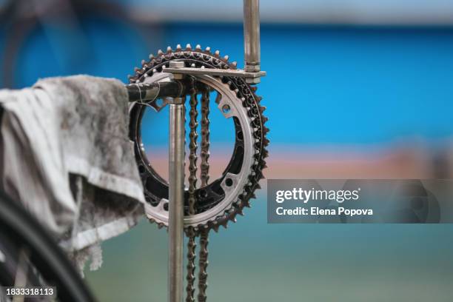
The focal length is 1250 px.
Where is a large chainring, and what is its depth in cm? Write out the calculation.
Position in the image: (245, 147)
Edges: (198, 47), (215, 230)
Span in the image = √((215 - 198)² + (230 - 47)²) = 184 px
Actual span ≈ 20.4 cm
Depth = focal length × actual span / span in the image = 1250 × 20.4 / 184 = 138.6 cm
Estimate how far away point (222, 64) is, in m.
1.37
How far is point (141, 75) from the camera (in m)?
1.40
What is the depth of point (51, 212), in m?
1.05
